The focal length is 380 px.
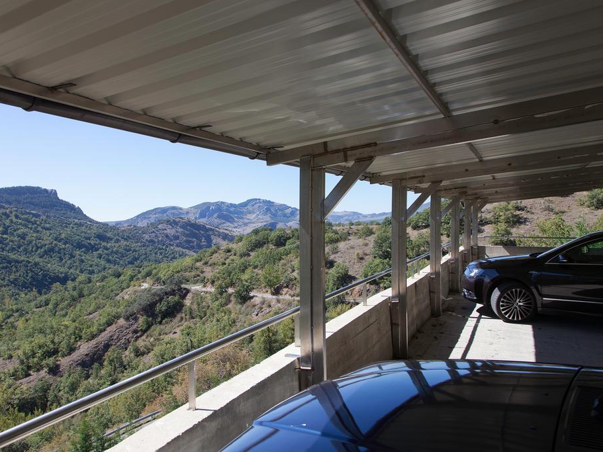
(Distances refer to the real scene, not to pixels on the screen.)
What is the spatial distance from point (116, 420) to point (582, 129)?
56.8 feet

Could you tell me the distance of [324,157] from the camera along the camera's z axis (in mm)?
3639

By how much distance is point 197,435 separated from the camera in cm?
242

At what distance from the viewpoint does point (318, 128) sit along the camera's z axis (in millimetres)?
3159

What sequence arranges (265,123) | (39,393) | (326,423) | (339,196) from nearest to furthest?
(326,423), (265,123), (339,196), (39,393)

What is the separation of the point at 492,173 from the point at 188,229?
6948 cm

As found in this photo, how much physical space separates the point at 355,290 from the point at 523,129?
27.9 m

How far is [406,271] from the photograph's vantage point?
20.5 feet

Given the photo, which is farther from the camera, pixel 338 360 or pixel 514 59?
pixel 338 360

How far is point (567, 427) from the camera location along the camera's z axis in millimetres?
1163

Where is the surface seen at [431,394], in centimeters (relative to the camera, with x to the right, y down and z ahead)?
(52, 67, 152)

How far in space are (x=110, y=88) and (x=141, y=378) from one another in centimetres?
159

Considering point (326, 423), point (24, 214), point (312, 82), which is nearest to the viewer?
point (326, 423)

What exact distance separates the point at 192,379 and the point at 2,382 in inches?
1337

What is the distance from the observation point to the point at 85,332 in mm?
33717

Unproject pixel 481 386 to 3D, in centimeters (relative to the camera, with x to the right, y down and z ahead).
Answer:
(72, 64, 153)

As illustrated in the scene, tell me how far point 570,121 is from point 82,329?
128 ft

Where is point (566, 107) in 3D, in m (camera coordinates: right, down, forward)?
(1.83, -0.82, 2.63)

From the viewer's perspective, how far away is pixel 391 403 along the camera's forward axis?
59.2 inches

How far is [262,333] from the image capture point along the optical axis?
15.5 meters

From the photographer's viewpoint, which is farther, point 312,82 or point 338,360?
point 338,360

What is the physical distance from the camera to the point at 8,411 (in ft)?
79.0

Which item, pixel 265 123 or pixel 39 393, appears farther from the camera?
pixel 39 393
